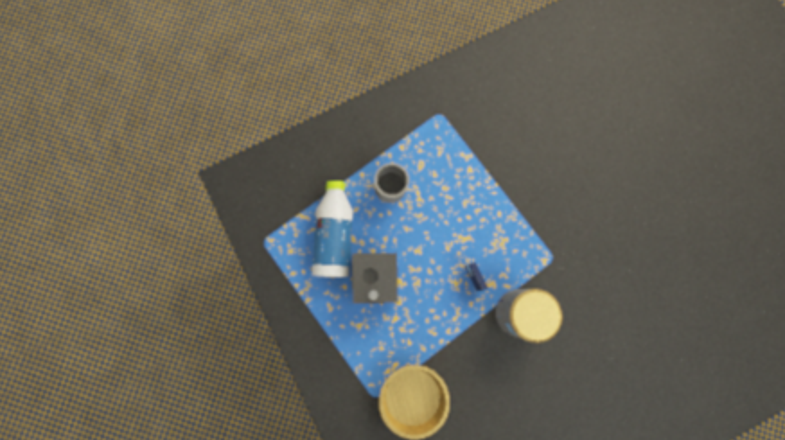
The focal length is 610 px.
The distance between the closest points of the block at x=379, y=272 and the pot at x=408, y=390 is 3.7 inches.
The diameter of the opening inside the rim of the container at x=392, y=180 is 1.8 inches.
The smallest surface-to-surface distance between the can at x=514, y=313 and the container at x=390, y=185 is 8.8 inches.
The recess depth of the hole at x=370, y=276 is 0.4 inches.
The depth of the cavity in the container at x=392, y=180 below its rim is 2.3 inches.
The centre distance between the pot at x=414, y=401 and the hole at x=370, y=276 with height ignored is 7.7 inches.
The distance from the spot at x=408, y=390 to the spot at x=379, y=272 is 7.9 inches.
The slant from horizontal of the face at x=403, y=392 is 0°.
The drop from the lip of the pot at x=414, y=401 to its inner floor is 1.5 inches.
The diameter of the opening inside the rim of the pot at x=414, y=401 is 3.7 inches.
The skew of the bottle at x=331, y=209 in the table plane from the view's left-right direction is 88°.
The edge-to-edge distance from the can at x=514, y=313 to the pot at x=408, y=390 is 4.8 inches.
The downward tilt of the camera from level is 83°.
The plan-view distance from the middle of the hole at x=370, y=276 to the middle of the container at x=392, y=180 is 5.9 inches.
